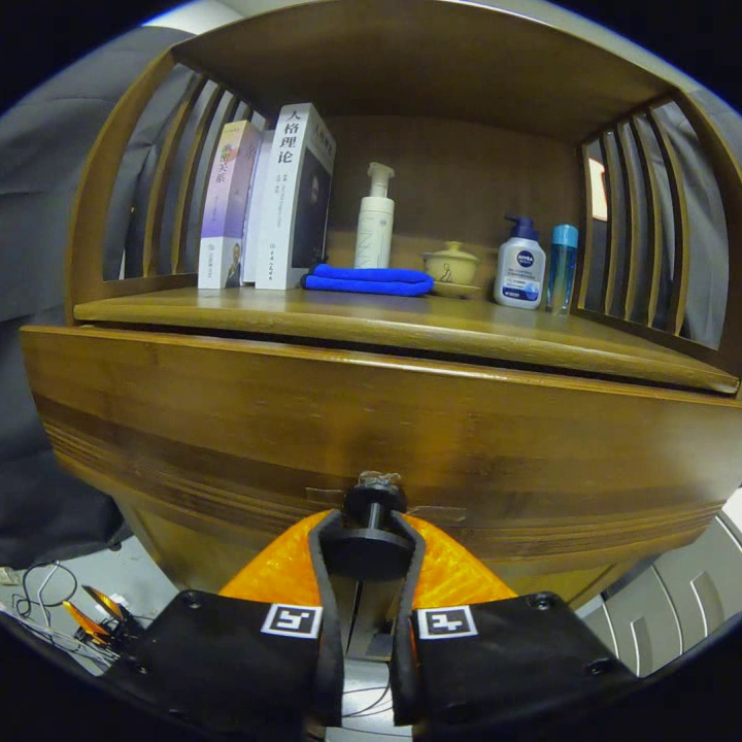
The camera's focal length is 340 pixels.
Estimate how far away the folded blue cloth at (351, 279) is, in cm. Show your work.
Real span: about 13.6 cm
Edge pixels: (304, 277), (433, 283)
Span in pixels = sqrt((433 - 304)^2 + (283 - 277)^2) = 129 px
Distance from the camera = focal length * real span / span in pixels = 340 * 13.6 / 129 = 35.8 cm
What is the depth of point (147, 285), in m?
0.27
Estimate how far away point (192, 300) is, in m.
0.21
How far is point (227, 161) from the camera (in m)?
0.26
